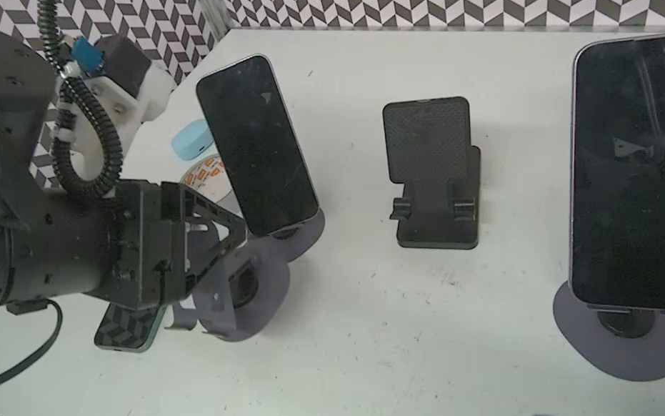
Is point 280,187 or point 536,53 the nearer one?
point 280,187

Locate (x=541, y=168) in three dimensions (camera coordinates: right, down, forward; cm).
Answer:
(18.8, -3.7, 46.6)

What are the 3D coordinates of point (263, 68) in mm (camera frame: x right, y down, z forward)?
(-58, -112, 396)

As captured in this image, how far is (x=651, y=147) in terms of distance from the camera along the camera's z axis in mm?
285

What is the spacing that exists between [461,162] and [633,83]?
0.137 m

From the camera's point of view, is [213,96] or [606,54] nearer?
[606,54]

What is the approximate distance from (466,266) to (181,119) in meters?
0.469

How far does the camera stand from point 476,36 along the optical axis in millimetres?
607

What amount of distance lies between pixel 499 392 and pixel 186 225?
23.9 centimetres

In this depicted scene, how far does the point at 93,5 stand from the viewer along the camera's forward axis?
664 millimetres

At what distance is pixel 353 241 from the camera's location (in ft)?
1.541

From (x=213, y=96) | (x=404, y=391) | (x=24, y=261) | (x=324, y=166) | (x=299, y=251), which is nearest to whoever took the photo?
(x=24, y=261)

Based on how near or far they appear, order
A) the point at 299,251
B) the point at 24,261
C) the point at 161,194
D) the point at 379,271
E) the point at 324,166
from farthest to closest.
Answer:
1. the point at 324,166
2. the point at 299,251
3. the point at 379,271
4. the point at 161,194
5. the point at 24,261

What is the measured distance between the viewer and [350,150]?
551 millimetres

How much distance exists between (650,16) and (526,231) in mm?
296

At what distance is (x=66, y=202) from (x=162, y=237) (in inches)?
2.19

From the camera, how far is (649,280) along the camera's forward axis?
0.301 m

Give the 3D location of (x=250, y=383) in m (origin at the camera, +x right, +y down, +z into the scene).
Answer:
(-0.071, 0.138, 0.403)

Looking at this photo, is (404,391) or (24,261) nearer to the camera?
(24,261)

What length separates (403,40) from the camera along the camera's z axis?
649 mm

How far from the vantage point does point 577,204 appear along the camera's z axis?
0.992 ft

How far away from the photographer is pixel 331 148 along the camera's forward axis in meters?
0.562

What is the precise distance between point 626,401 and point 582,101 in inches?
7.14
